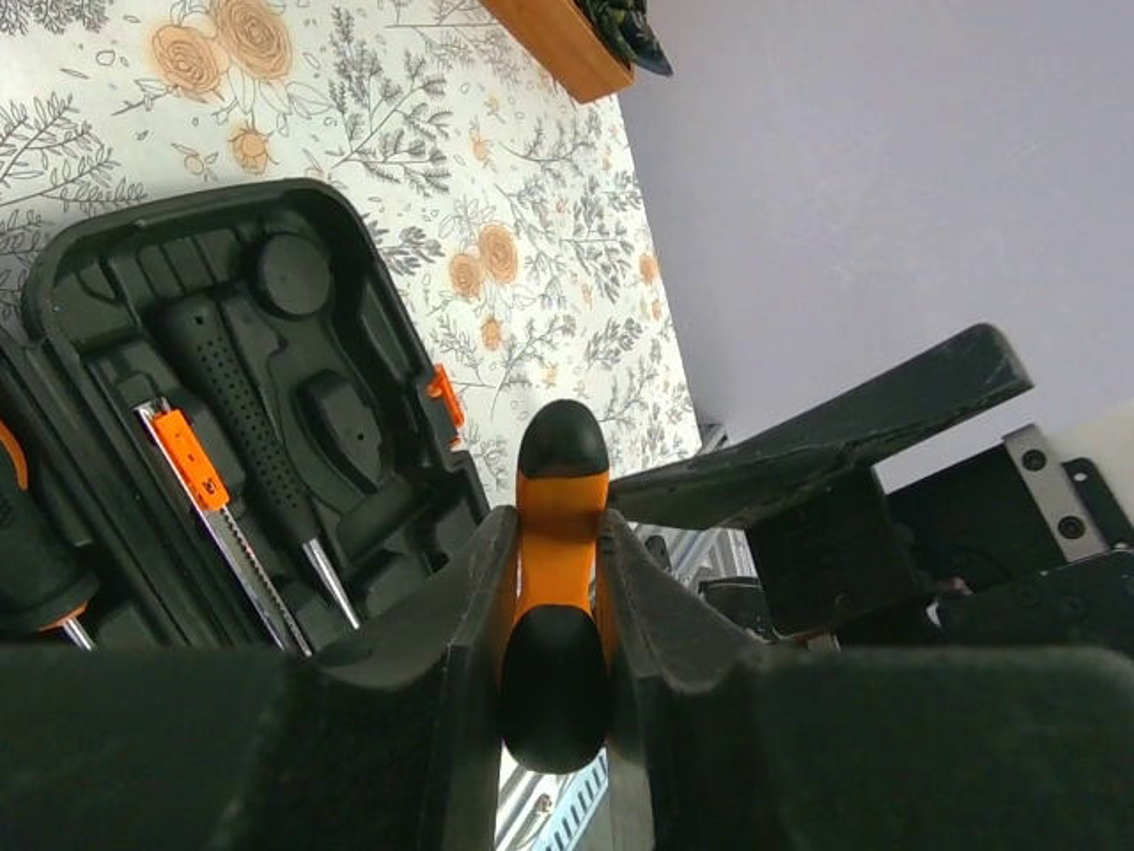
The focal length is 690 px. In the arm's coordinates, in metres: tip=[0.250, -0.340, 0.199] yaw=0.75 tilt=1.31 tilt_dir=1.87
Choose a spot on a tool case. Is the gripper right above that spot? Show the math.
Tool case: at (245, 296)
Spot straight below the gripper: (163, 533)
Gap right in the picture ≈ 0.028 m
Gap up in the picture ≈ 0.094 m
Picture right, in the arm's axes = (cos(yaw), sin(yaw)) = (cos(0.75), sin(0.75)) = (0.732, 0.682)
Picture up, in the arm's axes = (-sin(yaw), cos(yaw)) = (-0.682, 0.732)
Move = gap right × picture right + gap up × picture up = 0.028 × (0.732, 0.682) + 0.094 × (-0.682, 0.732) = (-0.044, 0.088) m
Target = tip + move = (0.250, -0.340) + (-0.044, 0.088) = (0.206, -0.252) m
Distance to move = √((-0.044)² + 0.088²) = 0.098 m
Lined up (within 0.02 m)? 0.098 ≥ 0.02, so no
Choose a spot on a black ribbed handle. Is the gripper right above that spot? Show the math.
Black ribbed handle: at (195, 335)
Spot straight below the gripper: (163, 533)
Gap right in the picture ≈ 0.009 m
Gap up in the picture ≈ 0.072 m
Picture right, in the arm's axes = (cos(yaw), sin(yaw)) = (cos(0.75), sin(0.75)) = (0.732, 0.682)
Picture up, in the arm's axes = (-sin(yaw), cos(yaw)) = (-0.682, 0.732)
Move = gap right × picture right + gap up × picture up = 0.009 × (0.732, 0.682) + 0.072 × (-0.682, 0.732) = (-0.043, 0.059) m
Target = tip + move = (0.250, -0.340) + (-0.043, 0.059) = (0.207, -0.281) m
Distance to move = √((-0.043)² + 0.059²) = 0.073 m
Lined up (within 0.02 m)? 0.073 ≥ 0.02, so no
